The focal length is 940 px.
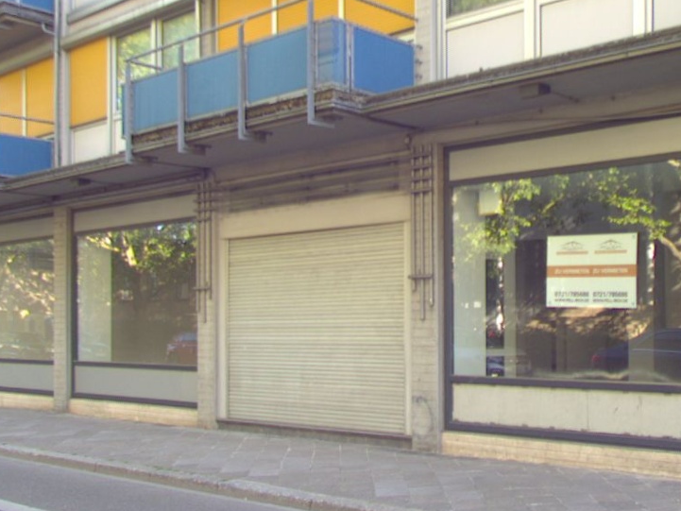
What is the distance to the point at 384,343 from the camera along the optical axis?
36.1 ft

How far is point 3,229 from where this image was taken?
58.4 ft

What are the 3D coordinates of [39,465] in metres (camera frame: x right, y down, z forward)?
(-3.65, 2.49, 11.60)

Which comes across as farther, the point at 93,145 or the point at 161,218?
the point at 93,145

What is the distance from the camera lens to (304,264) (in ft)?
39.6

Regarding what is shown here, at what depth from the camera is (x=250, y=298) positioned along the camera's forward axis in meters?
12.8

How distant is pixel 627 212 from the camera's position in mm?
14451

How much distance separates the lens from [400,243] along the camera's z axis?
35.9ft

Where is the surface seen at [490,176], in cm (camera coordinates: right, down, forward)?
(162, -82, 1007)

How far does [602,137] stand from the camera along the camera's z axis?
29.9ft

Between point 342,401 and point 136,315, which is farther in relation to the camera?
point 136,315

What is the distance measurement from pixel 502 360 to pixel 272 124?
13.3ft

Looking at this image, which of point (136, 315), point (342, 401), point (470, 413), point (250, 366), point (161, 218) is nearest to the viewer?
point (470, 413)

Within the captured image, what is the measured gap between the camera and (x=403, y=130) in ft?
35.0

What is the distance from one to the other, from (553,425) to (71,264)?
9.51 meters

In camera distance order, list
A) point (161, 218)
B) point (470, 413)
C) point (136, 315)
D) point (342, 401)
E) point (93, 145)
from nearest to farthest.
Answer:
point (470, 413) → point (342, 401) → point (161, 218) → point (93, 145) → point (136, 315)

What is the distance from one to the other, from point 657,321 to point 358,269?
213 inches

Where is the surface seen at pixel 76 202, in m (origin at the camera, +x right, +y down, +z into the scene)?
(-4.26, -0.82, 15.70)

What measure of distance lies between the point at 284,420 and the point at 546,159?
16.2ft

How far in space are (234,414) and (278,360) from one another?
1.17 metres

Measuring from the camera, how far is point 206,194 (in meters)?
13.4

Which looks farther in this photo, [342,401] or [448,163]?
[342,401]

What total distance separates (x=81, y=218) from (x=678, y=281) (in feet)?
31.9
